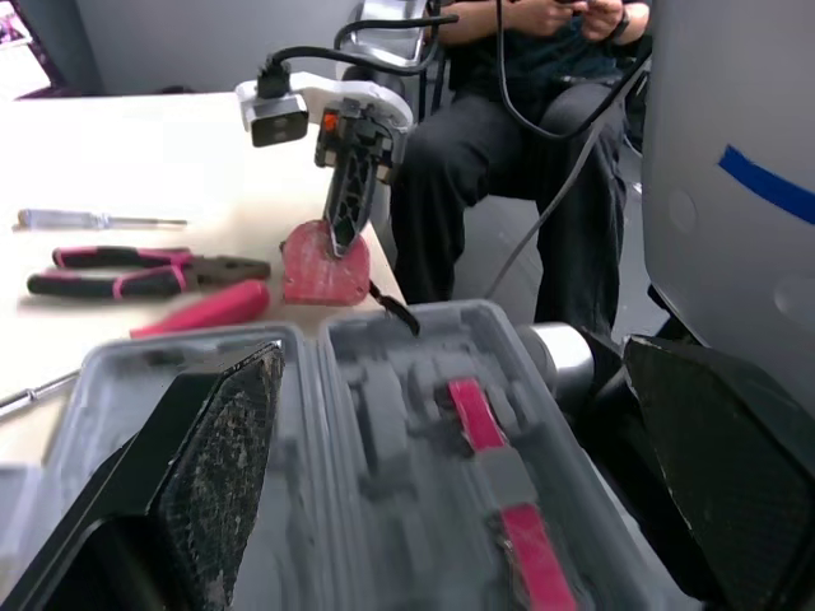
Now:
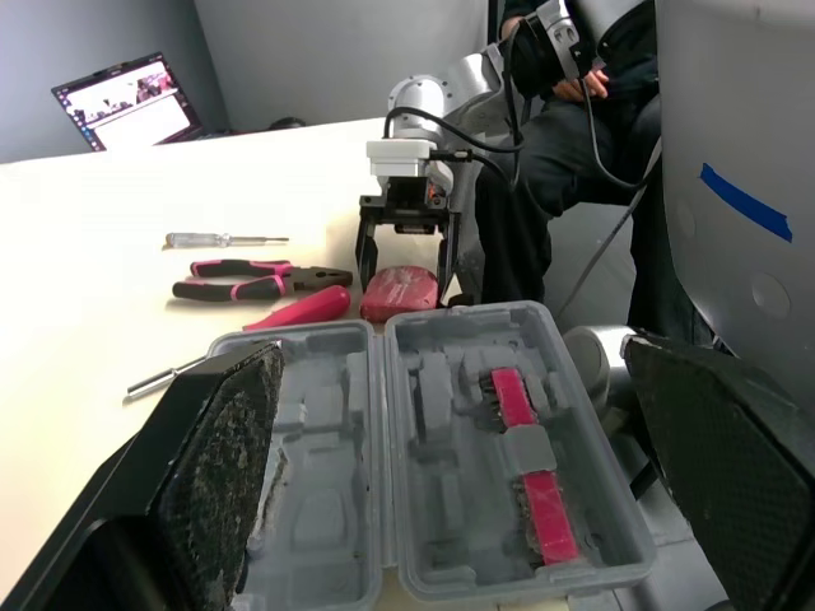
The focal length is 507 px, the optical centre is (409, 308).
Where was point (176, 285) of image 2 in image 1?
[33, 279]
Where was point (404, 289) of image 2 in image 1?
[333, 279]
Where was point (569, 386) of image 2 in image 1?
[537, 397]
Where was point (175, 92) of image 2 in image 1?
[29, 41]
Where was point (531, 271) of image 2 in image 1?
[445, 263]
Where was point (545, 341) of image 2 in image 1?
[503, 345]
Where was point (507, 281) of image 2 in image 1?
[422, 276]
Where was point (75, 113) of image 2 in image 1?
out of view
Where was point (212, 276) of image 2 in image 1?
[84, 267]
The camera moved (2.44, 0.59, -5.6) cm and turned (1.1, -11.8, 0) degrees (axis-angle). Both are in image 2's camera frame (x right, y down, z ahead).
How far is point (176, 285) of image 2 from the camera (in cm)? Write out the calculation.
Match in image 1: (33, 279)
Lens distortion: small
Corrected for the turn = (33, 279) rotated by (-1.1, 11.8, 0) degrees = (175, 292)
Parallax in y = 292 - 285 = 7 px, too small to triangulate
Depth by eye ~ 42.7 cm
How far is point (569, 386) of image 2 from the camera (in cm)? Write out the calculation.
Match in image 1: (537, 397)
Lens distortion: small
Corrected for the turn = (537, 397) rotated by (-1.1, 11.8, 0) degrees = (657, 415)
Parallax in x = 657 - 569 = 88 px
Pixels from centre = 657 - 409 = 248 px
Depth = (focal length * move right - pixels from centre * move ahead) / parallax = (507 * 2.44 - 248 * (-5.6)) / 88 = (1237.08 - (-1388.8)) / 88 = 2625.88 / 88 = 29.8 cm
